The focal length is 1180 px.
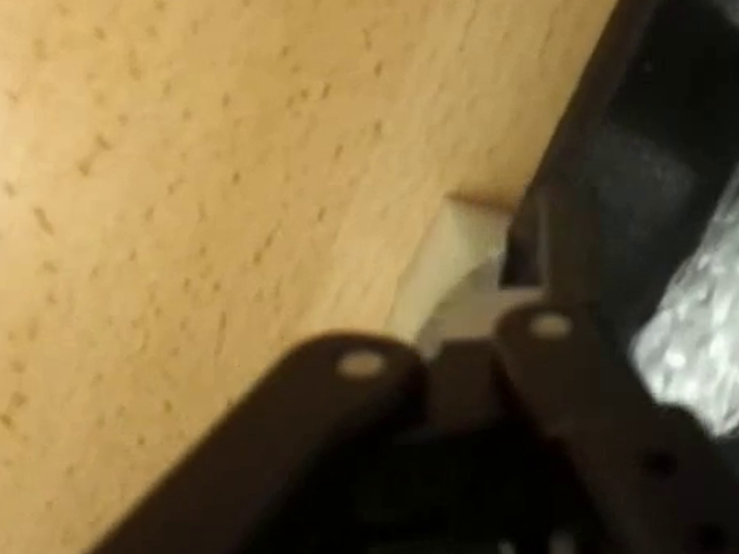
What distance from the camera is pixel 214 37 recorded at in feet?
0.757

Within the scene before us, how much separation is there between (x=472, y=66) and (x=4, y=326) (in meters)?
0.109

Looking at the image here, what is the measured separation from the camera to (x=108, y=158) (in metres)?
0.242

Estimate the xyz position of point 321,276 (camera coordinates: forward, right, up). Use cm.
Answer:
(25.7, -1.0, 0.0)

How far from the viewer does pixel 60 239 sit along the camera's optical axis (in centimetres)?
24.9

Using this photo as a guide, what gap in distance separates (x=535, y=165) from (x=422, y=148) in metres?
0.024

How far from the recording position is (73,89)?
23.5cm

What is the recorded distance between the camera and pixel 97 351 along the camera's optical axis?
26.2cm

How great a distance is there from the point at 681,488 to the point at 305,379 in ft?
0.131

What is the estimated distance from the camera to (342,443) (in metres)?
0.106

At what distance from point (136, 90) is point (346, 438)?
14.4 cm

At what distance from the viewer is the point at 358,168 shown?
0.246 m

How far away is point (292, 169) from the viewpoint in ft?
0.804

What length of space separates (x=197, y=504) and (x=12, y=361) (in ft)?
0.563

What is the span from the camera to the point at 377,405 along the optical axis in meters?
0.111

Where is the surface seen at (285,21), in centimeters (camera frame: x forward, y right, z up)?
(23.0, -1.5, 4.9)

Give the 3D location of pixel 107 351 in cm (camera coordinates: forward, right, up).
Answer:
(26.2, -5.4, -1.5)

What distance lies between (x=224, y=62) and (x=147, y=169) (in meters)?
0.027
